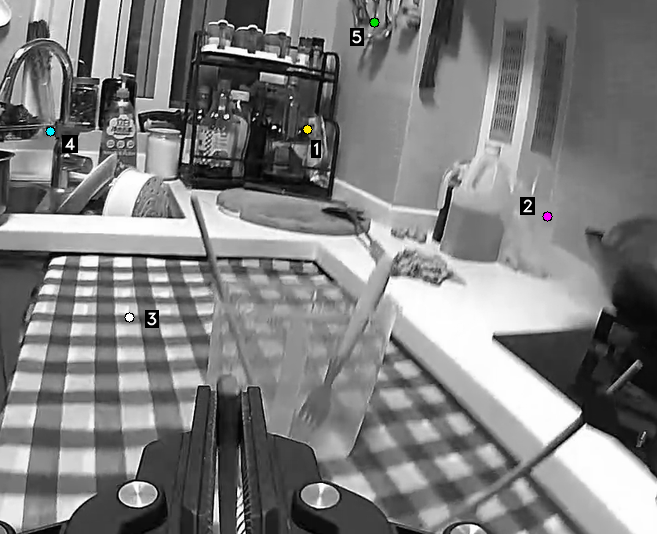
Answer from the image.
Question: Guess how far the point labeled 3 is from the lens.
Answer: 59.0 cm

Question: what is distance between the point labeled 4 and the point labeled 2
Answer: 118.3 cm

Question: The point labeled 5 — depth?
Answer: 112.9 cm

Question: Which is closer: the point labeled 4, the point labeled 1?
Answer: The point labeled 4

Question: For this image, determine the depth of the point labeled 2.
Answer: 94.5 cm

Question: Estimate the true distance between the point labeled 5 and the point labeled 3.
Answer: 96.2 cm

